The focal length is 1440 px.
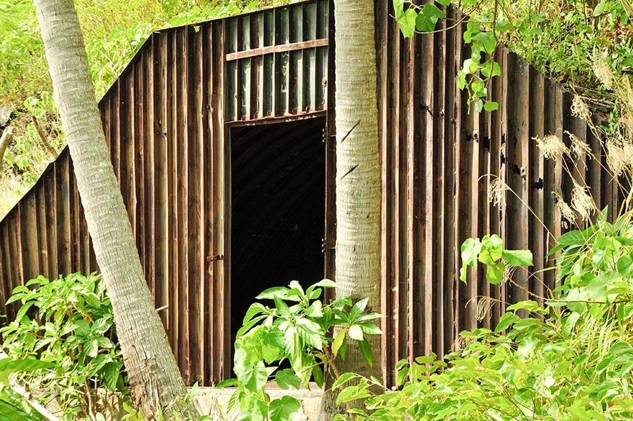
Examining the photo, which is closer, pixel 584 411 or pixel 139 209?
pixel 584 411

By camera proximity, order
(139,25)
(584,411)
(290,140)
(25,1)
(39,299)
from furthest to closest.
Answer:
(25,1) > (139,25) > (290,140) > (39,299) > (584,411)

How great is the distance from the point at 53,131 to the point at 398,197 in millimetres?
13119

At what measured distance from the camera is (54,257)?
13.4 meters

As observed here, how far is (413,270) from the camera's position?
9.57 metres

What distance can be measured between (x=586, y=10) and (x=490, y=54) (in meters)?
1.70

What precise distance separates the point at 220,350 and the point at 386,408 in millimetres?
6044

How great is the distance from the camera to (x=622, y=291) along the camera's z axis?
5.00 m

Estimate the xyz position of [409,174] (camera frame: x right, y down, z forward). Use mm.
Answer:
(625, -239, 9652)

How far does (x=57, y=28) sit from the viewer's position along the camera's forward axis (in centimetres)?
910

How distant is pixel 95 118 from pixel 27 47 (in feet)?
40.7

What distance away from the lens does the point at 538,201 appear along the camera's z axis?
8.62m

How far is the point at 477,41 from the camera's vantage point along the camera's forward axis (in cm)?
836

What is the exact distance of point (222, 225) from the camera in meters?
11.6

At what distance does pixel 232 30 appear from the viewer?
11.5 m

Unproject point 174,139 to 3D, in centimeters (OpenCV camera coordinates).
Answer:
(-120, -60, 1219)

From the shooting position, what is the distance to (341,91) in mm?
7225

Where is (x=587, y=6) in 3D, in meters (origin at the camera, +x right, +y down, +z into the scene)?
(1.92, -1.44, 10.19)

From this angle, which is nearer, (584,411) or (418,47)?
(584,411)

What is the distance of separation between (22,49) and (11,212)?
809 cm

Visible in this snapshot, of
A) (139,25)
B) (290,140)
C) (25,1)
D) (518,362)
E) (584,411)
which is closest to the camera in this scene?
(584,411)

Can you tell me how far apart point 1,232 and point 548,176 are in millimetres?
6784

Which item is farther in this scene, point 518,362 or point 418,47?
point 418,47
